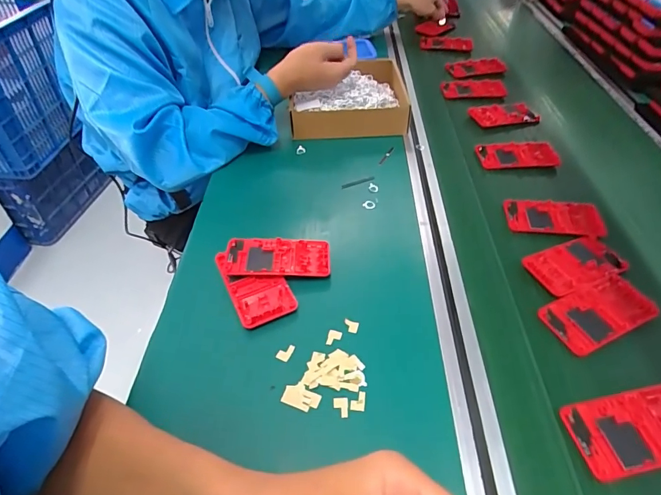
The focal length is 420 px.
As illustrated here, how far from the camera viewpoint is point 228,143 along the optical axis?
643mm

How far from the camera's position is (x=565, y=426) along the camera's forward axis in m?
0.38

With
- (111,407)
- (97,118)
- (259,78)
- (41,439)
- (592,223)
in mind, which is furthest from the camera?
(259,78)

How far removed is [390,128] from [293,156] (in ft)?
0.56

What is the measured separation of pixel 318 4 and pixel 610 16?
65.9 cm

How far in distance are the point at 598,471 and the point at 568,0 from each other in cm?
128.4

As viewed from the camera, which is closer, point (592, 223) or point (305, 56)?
point (592, 223)

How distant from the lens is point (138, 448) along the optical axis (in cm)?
28.1

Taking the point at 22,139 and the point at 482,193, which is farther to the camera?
the point at 22,139

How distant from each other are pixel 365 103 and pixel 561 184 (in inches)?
13.72

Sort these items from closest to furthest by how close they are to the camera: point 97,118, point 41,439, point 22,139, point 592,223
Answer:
point 41,439, point 592,223, point 97,118, point 22,139

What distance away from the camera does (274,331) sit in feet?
1.48

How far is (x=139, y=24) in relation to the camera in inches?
23.30

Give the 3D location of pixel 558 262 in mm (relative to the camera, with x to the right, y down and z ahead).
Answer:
(277, 18, 502)

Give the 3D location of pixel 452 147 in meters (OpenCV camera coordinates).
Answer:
(0.208, -0.171, 0.705)

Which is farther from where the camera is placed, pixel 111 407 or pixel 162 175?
pixel 162 175

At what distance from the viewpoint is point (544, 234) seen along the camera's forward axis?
544 millimetres

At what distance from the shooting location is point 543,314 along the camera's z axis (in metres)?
0.45

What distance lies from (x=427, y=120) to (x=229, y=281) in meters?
0.48

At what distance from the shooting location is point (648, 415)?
1.239 ft

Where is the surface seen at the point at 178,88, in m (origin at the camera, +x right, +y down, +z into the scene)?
(-0.236, -0.248, 0.648)

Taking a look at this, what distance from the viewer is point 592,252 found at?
1.704 feet

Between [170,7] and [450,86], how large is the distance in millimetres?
531
